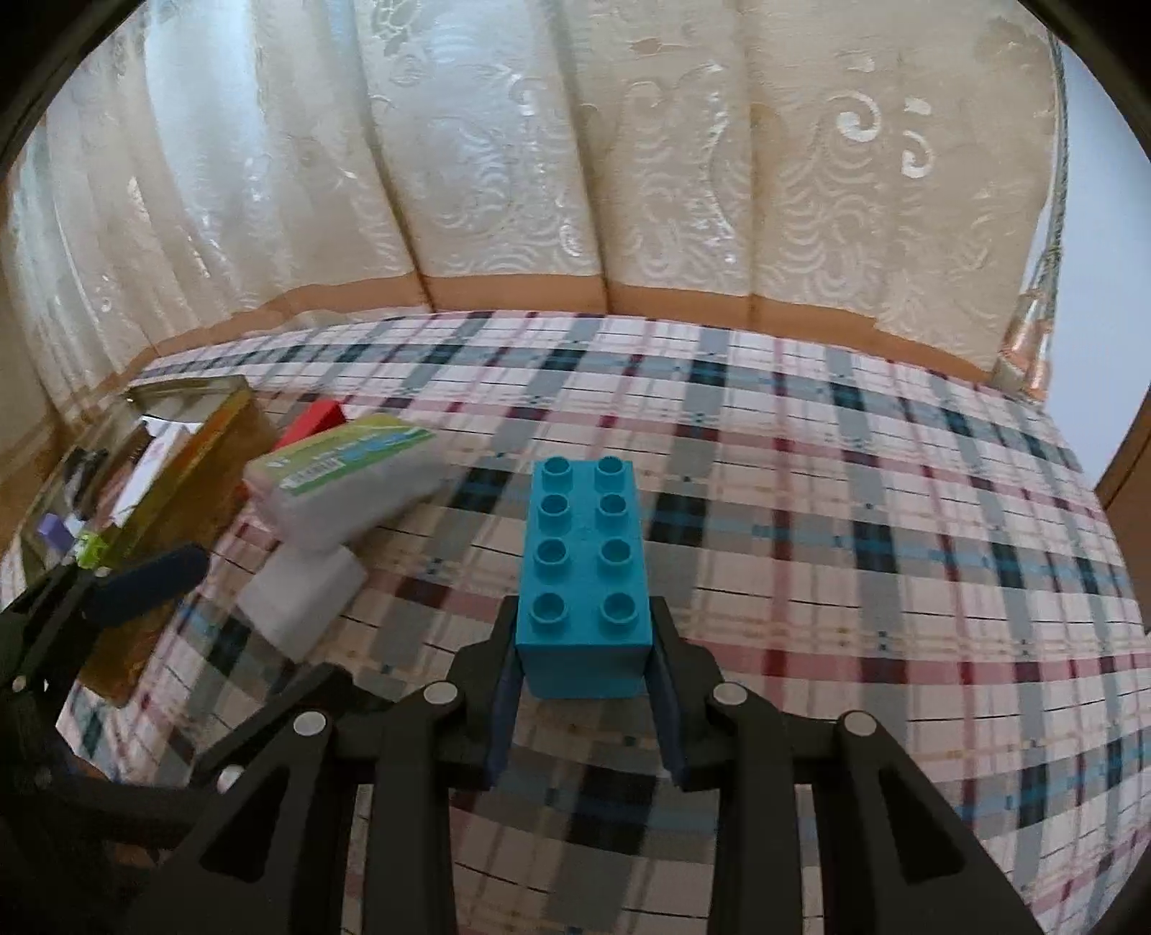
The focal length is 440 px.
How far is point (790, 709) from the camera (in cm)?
11.5
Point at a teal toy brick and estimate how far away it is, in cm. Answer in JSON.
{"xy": [585, 618], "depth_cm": 9.9}
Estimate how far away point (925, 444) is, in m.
0.188
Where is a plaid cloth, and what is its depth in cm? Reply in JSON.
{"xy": [893, 540], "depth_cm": 15.1}
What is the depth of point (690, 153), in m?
0.189
